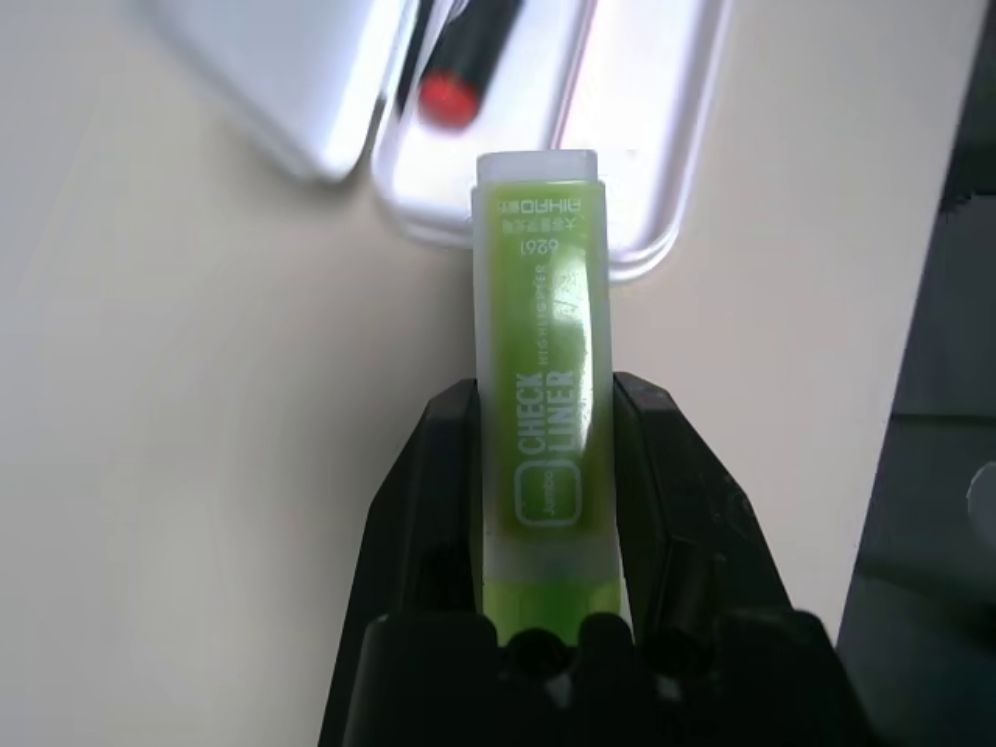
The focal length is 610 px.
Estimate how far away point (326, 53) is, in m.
0.139
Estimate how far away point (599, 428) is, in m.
0.111
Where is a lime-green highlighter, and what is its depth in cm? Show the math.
Location: (540, 252)
Edge pixels: (481, 399), (611, 396)
Size in the image = sqrt((611 - 481)^2 + (399 - 396)^2) = 130 px
Actual size: about 2.4 cm
Depth = focal length * actual size / size in the image = 610 * 2.4 / 130 = 11.3 cm
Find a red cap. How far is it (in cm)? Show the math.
Location: (447, 100)
Edge pixels: (419, 92), (476, 111)
Size in the image = sqrt((476 - 419)^2 + (111 - 92)^2) = 60 px
Actual size: about 1.7 cm
Depth = focal length * actual size / size in the image = 610 * 1.7 / 60 = 17.3 cm
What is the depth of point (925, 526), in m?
0.292
